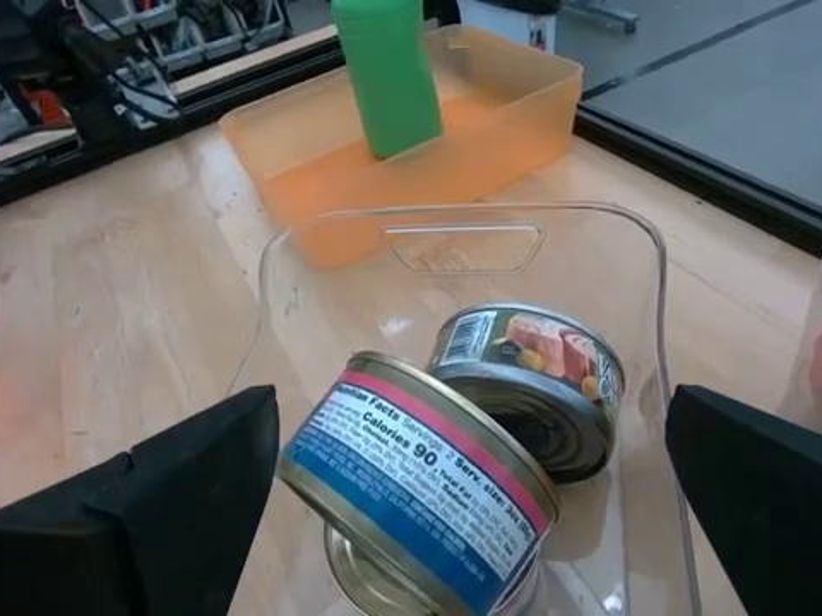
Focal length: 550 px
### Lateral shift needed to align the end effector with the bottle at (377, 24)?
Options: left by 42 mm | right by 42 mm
left by 42 mm

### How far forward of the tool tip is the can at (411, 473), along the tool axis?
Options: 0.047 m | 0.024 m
0.024 m

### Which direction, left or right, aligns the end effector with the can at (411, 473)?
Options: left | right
left

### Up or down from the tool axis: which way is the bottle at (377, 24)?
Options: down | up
up

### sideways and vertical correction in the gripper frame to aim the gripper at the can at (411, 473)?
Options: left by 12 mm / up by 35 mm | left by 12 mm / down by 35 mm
left by 12 mm / down by 35 mm

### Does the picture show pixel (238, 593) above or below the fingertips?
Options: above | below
below

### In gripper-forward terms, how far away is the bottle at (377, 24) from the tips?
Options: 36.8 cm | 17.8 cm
36.8 cm

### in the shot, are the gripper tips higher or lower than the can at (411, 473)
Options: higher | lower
higher

